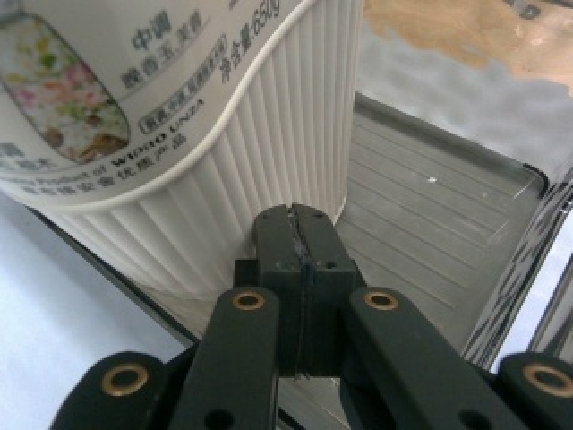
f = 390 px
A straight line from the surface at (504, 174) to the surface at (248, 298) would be 0.16 metres long.
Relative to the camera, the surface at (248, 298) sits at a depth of 0.07 metres.
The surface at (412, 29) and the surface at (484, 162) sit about 0.07 metres from each other.
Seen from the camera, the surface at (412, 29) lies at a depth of 0.17 metres.
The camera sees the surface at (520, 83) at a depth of 0.16 metres.
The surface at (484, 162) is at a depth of 0.19 metres.
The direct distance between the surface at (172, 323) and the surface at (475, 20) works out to 0.17 metres.
